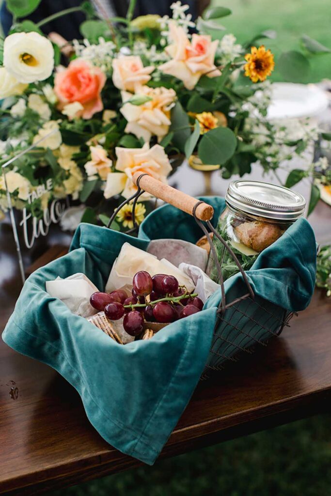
The glass mason jar is how far from the camera?
The glass mason jar appears at a camera distance of 80.1 centimetres.

Does the red grape bunch lie beyond 32 centimetres of the camera? Reply YES or NO.
YES

Is the camera more than 36 centimetres away from the silver jar lid? Reply YES or NO.
YES

The silver jar lid near (265, 200) from the red grape bunch near (147, 302), distance?
The estimated distance from the red grape bunch near (147, 302) to the silver jar lid near (265, 200) is 17.3 centimetres.

